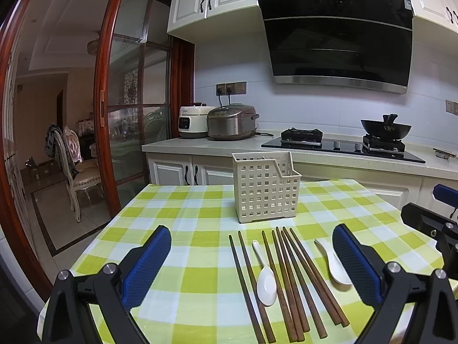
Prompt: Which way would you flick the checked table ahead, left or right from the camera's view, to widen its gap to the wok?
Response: Left.

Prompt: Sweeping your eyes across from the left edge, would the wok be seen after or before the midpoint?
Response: After.

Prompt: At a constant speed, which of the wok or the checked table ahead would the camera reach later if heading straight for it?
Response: The wok.

